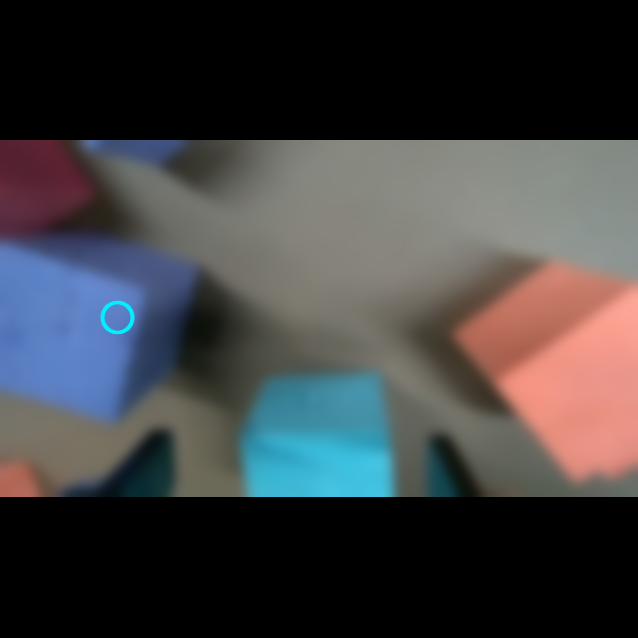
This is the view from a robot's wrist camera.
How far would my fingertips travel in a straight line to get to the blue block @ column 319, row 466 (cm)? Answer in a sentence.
Distance is 1.0 cm.
